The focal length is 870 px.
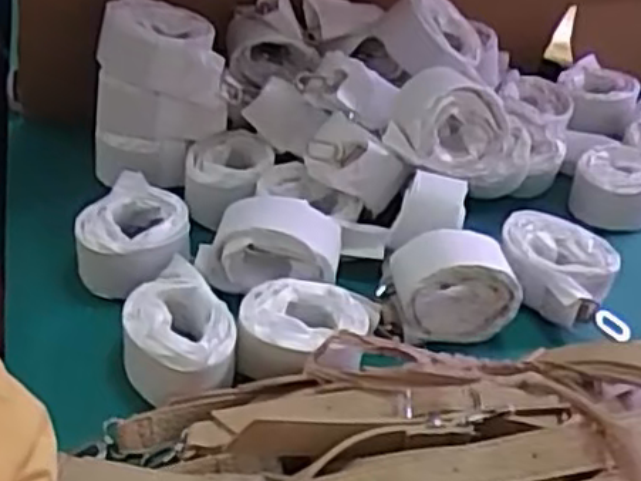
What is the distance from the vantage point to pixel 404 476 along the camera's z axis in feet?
1.454

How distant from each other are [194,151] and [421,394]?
1.126 ft

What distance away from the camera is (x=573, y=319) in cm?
69.4

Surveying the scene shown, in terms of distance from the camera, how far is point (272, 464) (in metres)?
0.502

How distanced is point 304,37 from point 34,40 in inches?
9.82

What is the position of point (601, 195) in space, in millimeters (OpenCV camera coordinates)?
(256, -41, 813)

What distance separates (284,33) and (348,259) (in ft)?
0.736

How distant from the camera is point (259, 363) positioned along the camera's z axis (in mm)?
589

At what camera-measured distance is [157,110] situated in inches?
29.66

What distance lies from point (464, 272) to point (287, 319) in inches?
5.35

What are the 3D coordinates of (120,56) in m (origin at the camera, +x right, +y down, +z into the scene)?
(-0.167, -0.153, 0.722)

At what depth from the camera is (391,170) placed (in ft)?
2.376

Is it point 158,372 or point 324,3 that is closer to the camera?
point 158,372

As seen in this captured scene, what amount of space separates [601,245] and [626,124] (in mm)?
226

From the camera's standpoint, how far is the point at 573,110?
90.9 centimetres

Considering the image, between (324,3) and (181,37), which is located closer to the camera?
(181,37)

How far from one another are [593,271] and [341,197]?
210mm

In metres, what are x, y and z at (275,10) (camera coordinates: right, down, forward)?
(-0.041, -0.207, 0.789)

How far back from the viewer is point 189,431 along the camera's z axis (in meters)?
0.538

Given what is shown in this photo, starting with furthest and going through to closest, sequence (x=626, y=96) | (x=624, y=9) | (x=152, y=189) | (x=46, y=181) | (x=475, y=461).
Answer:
(x=624, y=9) → (x=626, y=96) → (x=46, y=181) → (x=152, y=189) → (x=475, y=461)

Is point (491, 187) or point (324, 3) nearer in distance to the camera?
point (491, 187)

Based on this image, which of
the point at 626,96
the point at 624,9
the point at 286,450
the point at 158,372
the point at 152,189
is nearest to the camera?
the point at 286,450

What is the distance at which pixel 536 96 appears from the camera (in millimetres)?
920
